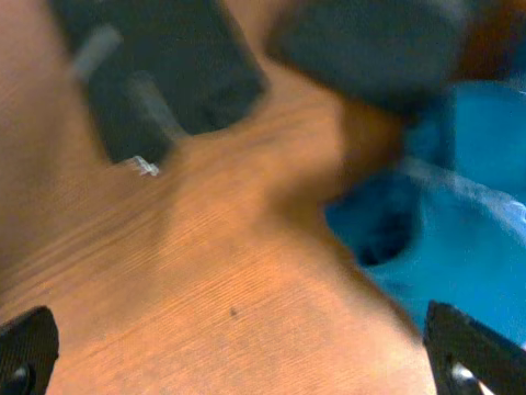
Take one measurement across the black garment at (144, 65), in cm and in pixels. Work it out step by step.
Real size ≈ 12.0 cm
Endpoints: (87, 87), (236, 31)
Apparent size = √((236 − 87)² + (87 − 31)²) = 159 px
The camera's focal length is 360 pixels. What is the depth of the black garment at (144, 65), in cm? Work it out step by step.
Distance from the camera = focal length × real size ÷ apparent size = 360 × 12.0 ÷ 159 = 27.2 cm
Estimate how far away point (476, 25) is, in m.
0.258
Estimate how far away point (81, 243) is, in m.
0.309
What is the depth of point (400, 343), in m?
0.251
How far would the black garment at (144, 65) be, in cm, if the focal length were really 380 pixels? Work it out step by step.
Distance from the camera = focal length × real size ÷ apparent size = 380 × 12.0 ÷ 159 = 28.7 cm
